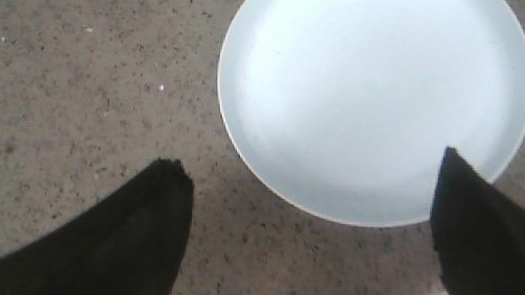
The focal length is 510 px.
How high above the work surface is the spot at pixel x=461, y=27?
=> 0.000 m
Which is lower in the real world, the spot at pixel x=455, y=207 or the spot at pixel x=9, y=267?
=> the spot at pixel x=455, y=207
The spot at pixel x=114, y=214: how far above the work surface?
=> 0.209 m
